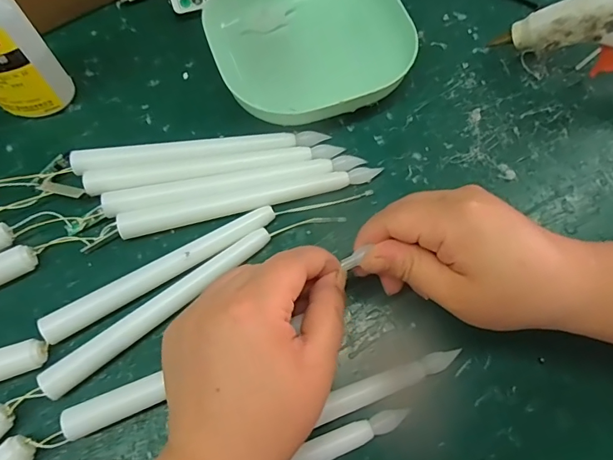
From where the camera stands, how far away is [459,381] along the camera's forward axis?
0.26m

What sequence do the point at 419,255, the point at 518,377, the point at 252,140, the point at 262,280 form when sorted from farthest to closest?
the point at 252,140
the point at 518,377
the point at 419,255
the point at 262,280

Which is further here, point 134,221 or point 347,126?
point 347,126

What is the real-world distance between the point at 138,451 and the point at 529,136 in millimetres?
328

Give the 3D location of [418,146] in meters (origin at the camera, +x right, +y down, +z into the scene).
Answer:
(0.081, -0.060, 0.317)

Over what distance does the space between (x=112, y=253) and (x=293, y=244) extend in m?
0.12

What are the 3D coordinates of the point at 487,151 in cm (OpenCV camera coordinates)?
(12.9, -5.6, 31.4)

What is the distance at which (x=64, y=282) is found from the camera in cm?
28.4

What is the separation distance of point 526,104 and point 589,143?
0.169 ft

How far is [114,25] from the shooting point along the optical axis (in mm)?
371

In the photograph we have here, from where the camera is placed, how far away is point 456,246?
21.5 cm

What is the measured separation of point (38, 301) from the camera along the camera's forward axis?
27.8cm

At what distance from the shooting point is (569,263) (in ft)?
0.71

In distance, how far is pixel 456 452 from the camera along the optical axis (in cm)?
24.3

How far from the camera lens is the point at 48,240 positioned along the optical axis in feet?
0.96

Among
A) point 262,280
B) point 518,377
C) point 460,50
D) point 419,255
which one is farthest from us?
point 460,50

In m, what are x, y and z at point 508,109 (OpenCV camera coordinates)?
(0.150, -0.089, 0.329)

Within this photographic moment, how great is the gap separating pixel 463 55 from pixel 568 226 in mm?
155

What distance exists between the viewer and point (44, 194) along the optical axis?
0.30 metres

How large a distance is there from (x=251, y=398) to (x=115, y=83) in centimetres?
27.8

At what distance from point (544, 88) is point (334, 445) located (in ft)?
0.97

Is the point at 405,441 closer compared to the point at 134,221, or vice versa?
the point at 405,441

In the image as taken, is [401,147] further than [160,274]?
Yes
